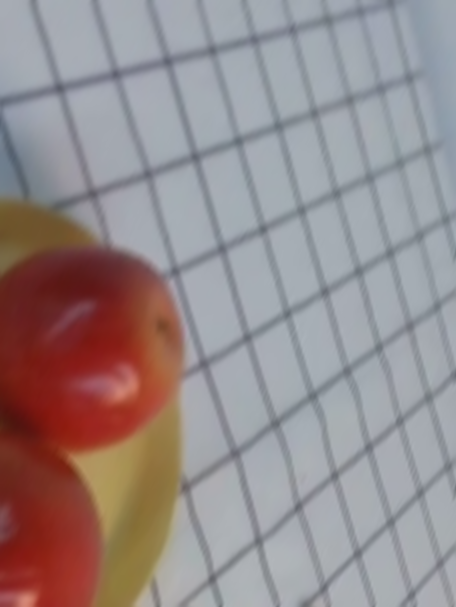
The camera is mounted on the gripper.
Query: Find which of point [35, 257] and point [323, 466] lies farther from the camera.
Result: point [323, 466]
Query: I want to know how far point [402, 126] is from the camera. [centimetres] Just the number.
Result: 76.4
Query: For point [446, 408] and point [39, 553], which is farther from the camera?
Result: point [446, 408]
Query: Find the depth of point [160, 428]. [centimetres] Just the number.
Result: 53.4
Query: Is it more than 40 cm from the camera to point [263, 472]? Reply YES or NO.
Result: YES
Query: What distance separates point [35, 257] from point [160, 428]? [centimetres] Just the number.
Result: 11.7
